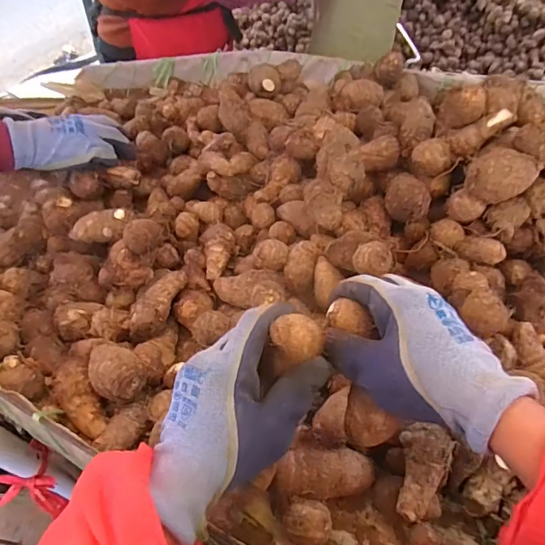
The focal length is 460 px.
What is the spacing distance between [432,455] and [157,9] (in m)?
0.949

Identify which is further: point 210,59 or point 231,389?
point 210,59

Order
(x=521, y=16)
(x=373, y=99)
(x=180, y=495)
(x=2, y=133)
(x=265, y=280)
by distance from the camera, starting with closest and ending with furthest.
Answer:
(x=180, y=495), (x=265, y=280), (x=2, y=133), (x=373, y=99), (x=521, y=16)

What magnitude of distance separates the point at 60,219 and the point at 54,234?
0.092ft

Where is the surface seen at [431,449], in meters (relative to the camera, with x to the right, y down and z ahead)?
(0.132, 0.147, 0.387)

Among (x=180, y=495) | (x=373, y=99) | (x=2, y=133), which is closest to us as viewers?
(x=180, y=495)

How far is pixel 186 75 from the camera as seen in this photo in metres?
0.931

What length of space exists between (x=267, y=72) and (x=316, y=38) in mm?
356

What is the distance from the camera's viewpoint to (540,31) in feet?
7.266

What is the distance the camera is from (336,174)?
545 mm

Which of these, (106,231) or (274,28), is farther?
(274,28)

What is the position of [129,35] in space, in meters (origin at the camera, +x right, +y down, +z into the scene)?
(-0.306, -0.507, 0.972)

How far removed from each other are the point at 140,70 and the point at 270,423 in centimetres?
84.8

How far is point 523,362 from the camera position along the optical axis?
0.478m

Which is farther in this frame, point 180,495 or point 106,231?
point 106,231

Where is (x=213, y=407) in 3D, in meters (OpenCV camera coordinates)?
(-0.036, 0.082, 0.278)

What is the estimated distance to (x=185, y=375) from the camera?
11.73 inches

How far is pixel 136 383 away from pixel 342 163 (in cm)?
33.7

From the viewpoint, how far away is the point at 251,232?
1.995ft

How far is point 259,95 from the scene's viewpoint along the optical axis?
0.761 metres

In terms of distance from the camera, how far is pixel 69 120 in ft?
2.035

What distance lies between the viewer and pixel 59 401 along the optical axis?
462 mm

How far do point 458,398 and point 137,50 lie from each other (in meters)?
0.989
